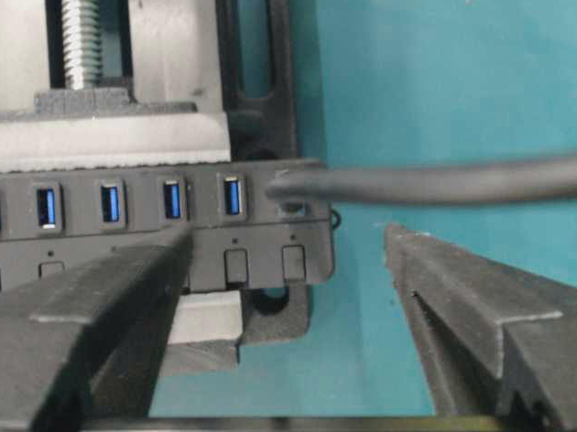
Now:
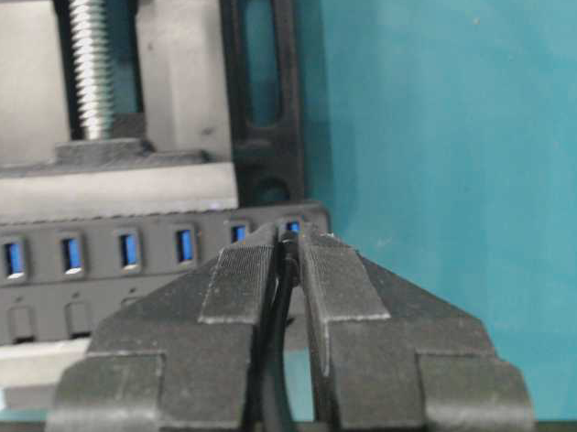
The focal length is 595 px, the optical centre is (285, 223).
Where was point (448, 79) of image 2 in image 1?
[443, 56]
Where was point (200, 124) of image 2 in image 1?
[190, 85]
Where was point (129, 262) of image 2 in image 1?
[112, 217]
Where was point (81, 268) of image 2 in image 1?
[58, 223]
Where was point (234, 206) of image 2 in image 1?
[228, 159]
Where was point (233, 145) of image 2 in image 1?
[224, 107]
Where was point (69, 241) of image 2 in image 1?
[45, 192]
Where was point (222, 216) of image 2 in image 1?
[214, 169]
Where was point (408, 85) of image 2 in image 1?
[404, 61]
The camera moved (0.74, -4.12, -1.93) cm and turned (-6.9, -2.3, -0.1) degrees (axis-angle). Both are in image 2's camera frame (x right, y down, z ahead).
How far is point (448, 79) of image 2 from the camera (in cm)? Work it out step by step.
Match in image 1: (443, 56)
Lens distortion: small
With the camera's turn undone = (443, 56) rotated by (6.9, 2.3, 0.1) degrees = (477, -27)
Shift in y = -27 − 79 = -106 px
Pixels from centre = -27 − 223 = -250 px
Depth = (focal length × move down − pixels from centre × move ahead) ÷ shift = (595 × (-4.12) − (-250) × (-1.93)) ÷ (-106) = (-2451.4 − 482.5) ÷ (-106) = -2933.9 ÷ (-106) = 27.7 cm
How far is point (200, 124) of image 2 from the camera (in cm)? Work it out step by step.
Match in image 1: (190, 85)
Lens distortion: small
With the camera's turn undone = (190, 85) rotated by (6.9, 2.3, 0.1) degrees = (212, 8)
Shift in y = 8 − 124 = -116 px
Pixels from centre = 8 − 223 = -215 px
Depth = (focal length × move down − pixels from centre × move ahead) ÷ shift = (595 × (-4.12) − (-215) × (-1.93)) ÷ (-116) = (-2451.4 − 414.95) ÷ (-116) = -2866.35 ÷ (-116) = 24.7 cm
